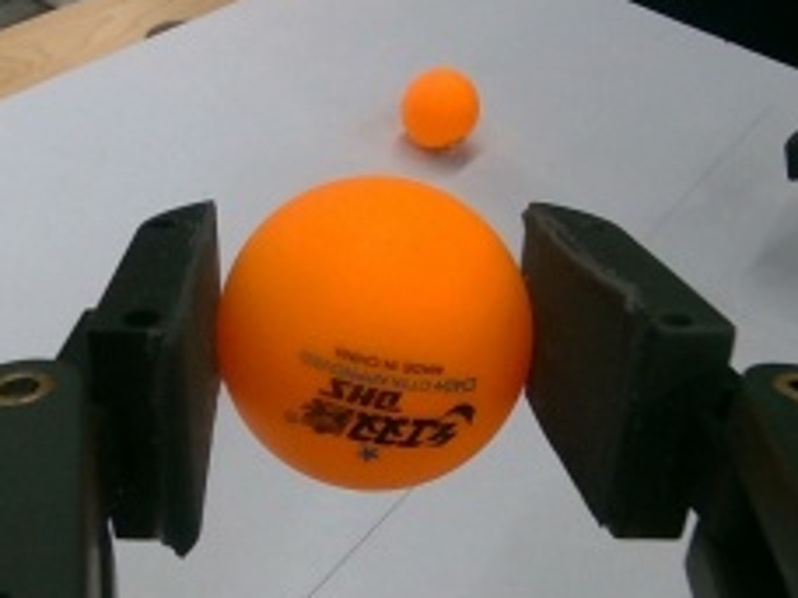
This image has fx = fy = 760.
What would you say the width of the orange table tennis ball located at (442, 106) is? approx. 3.6 centimeters
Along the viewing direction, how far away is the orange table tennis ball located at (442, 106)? approx. 37.5 centimeters
